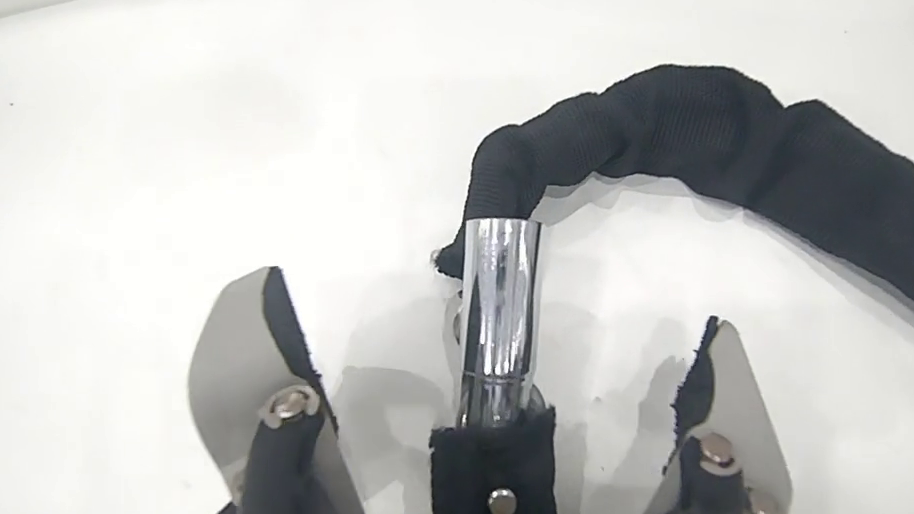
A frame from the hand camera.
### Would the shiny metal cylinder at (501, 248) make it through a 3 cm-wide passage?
yep

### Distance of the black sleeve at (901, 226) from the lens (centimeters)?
12.0 cm

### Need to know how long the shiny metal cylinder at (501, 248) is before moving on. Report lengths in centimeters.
4.6 cm

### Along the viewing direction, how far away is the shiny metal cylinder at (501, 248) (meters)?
0.105 m

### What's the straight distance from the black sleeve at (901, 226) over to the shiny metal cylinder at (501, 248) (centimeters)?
10.7 cm

